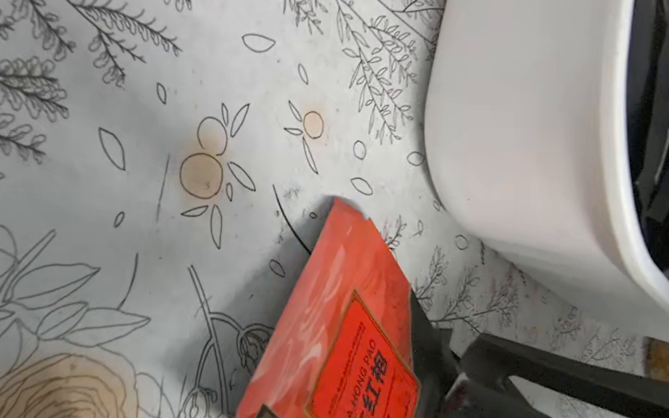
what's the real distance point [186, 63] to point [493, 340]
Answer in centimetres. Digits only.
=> 15.3
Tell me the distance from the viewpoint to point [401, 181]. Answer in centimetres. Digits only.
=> 18.5
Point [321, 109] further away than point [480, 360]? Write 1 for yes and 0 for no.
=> 0
